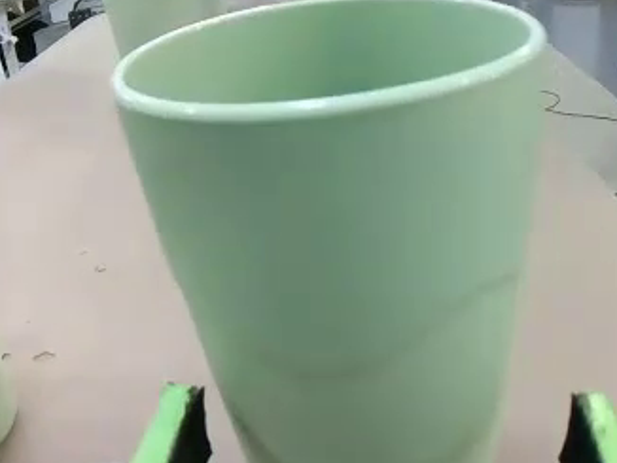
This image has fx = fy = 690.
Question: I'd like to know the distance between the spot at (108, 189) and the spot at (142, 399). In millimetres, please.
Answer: 234 mm

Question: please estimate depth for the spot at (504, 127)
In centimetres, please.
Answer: 10.1 cm

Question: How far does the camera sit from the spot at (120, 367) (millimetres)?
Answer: 311 mm

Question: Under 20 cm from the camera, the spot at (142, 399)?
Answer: no

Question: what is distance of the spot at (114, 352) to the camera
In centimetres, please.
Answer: 32.0 cm

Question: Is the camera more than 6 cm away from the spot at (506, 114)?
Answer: yes

